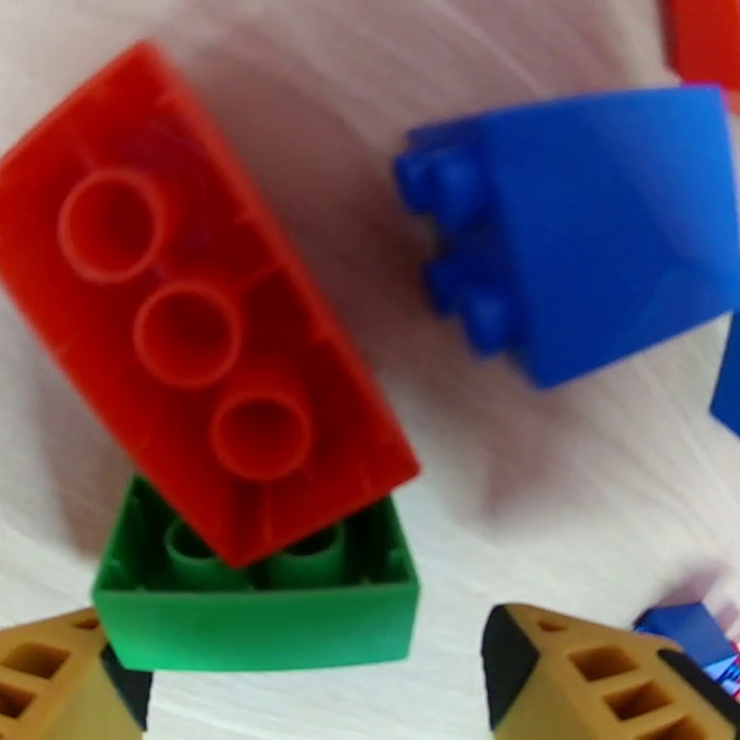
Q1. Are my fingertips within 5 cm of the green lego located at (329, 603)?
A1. Yes.

